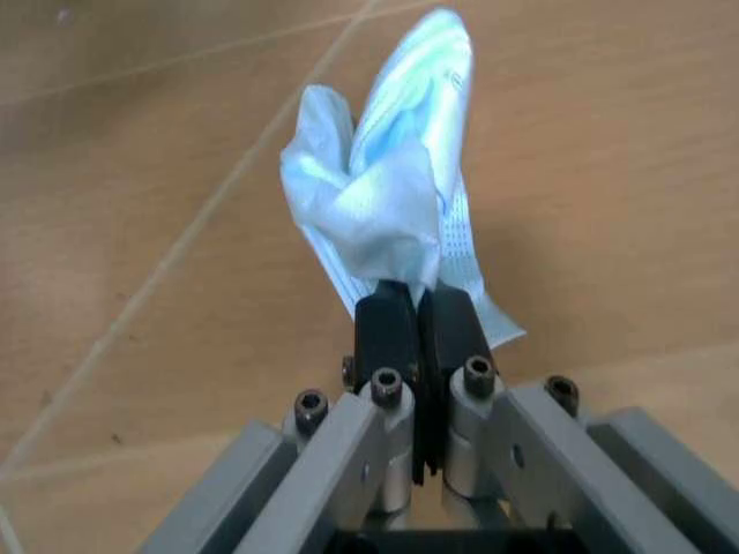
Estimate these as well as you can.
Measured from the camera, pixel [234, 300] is 14.7 cm away.
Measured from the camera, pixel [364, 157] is 13.2 cm away.
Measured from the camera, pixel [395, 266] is 12.3 cm away.
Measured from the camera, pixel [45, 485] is 13.4 cm away.
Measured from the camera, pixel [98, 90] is 19.9 cm away.
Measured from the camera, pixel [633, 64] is 15.8 cm away.
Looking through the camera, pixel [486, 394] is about 9.1 cm away.
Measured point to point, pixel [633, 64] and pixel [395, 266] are 12.8 cm apart.
